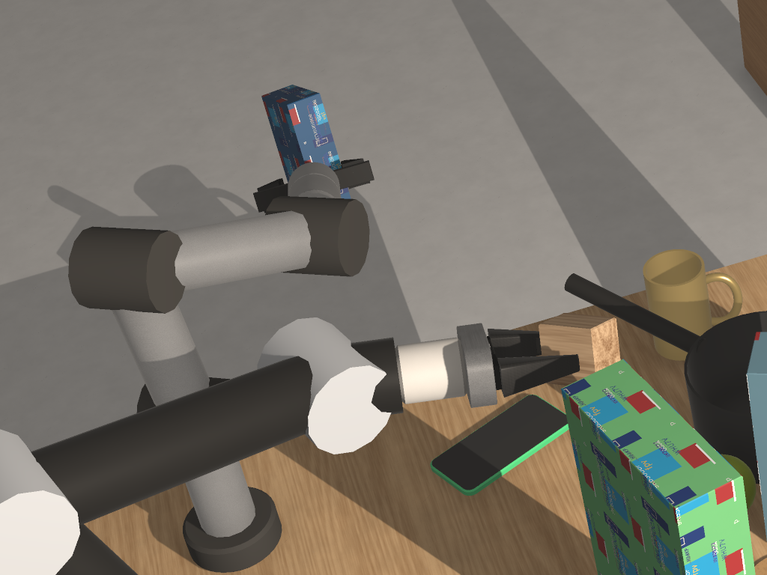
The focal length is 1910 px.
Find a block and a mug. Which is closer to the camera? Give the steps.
Block: at (581, 341), depth ≈ 178.7 cm
Mug: at (684, 295), depth ≈ 209.5 cm
Depths: 178.7 < 209.5
Closer: block
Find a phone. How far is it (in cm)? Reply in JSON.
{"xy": [500, 445], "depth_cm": 208.8}
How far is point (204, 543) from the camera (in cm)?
202.0
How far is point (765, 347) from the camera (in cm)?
179.7
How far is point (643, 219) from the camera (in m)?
3.596
